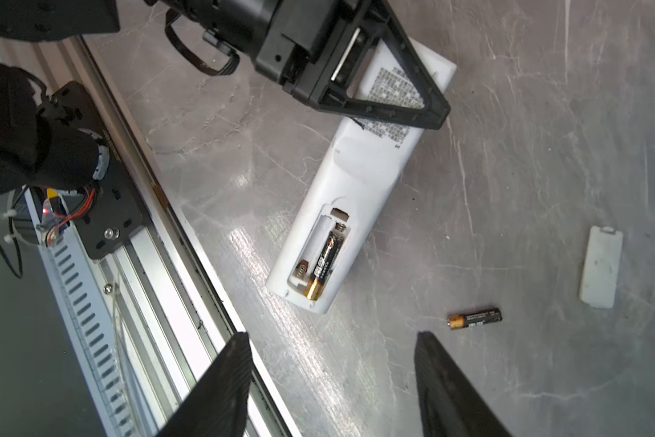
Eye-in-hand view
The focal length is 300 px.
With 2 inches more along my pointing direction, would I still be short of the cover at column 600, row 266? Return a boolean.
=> True
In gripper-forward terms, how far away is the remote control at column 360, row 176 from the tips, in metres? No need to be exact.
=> Moving straight along its axis, the tool tip reaches the level of the remote control at column 360, row 176 after 0.11 metres.
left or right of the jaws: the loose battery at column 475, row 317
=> The loose battery at column 475, row 317 lies to the gripper's right.
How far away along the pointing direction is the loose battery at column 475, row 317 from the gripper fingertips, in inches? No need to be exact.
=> Measured along the approach axis, the fingertips are short of the loose battery at column 475, row 317 by 4 inches.
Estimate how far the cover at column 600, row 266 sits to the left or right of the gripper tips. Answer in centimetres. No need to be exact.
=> To line the gripper up with the cover at column 600, row 266, it needs to move 22 centimetres right.
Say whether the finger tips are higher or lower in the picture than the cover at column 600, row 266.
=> The finger tips are lower in the picture.
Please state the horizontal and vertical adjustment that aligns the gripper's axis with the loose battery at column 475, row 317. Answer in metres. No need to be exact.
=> Aligning the claw with the loose battery at column 475, row 317 in the gripper's own frame takes 0.12 metres right and 0.12 metres down.
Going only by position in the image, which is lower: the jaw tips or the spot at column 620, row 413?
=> The spot at column 620, row 413 is lower in the image.
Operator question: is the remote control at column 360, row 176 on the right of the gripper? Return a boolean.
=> True
